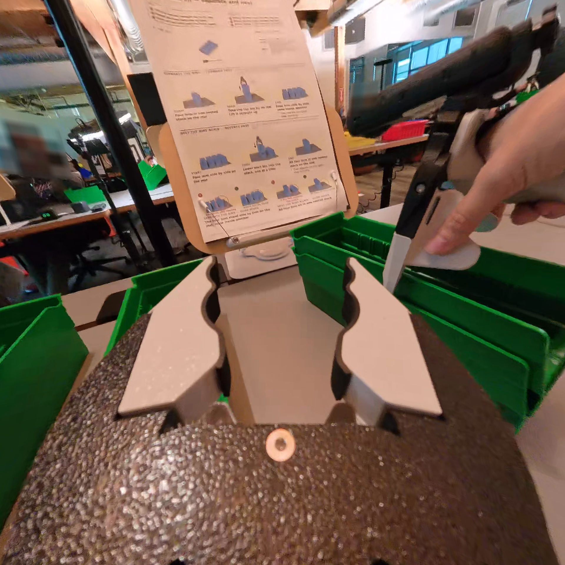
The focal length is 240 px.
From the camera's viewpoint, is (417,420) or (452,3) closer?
(417,420)

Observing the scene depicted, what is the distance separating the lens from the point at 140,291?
355mm

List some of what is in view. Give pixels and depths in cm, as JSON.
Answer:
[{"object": "nested bins", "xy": [428, 305], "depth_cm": 20.9}]

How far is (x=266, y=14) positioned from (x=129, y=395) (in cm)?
65.8

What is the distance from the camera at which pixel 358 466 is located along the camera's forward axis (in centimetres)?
4.7

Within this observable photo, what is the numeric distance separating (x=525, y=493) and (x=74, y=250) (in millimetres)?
2558

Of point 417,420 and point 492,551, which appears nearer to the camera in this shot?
point 492,551

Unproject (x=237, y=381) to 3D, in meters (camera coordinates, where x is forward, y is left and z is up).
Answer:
(0.296, 0.056, -0.124)

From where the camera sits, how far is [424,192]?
0.17 meters

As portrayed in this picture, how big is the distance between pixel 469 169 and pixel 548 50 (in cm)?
7.4

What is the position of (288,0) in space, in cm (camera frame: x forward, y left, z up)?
(46.2, -1.1, 54.9)

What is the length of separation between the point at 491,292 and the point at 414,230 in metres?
0.13

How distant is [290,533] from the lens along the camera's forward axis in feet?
0.13

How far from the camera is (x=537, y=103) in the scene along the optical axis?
142 millimetres

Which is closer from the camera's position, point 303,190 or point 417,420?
point 417,420

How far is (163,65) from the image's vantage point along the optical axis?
39.2 cm

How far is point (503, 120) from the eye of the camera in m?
0.16

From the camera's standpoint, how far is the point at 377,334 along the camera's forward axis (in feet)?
0.27
